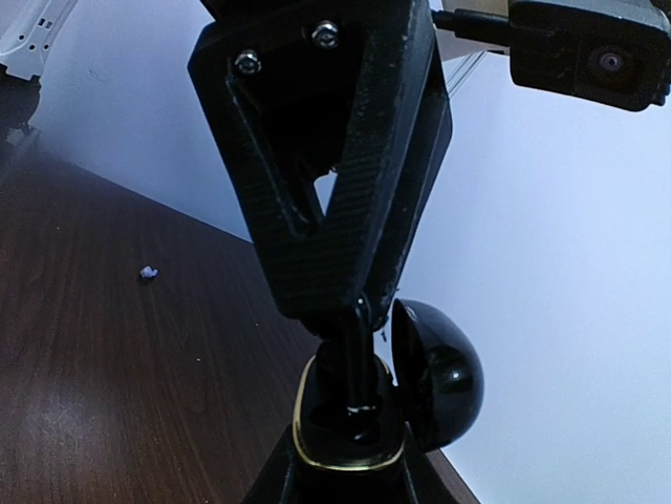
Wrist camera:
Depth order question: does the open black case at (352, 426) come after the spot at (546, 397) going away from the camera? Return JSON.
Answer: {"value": false}
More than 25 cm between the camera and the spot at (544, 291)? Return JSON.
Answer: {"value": true}
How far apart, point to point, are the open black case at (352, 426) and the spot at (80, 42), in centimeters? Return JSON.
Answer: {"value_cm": 67.2}
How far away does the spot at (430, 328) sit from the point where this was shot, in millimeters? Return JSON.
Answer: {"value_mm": 88}
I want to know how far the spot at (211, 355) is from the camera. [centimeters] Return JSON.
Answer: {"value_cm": 39.1}
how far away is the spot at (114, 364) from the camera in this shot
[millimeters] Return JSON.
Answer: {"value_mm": 277}
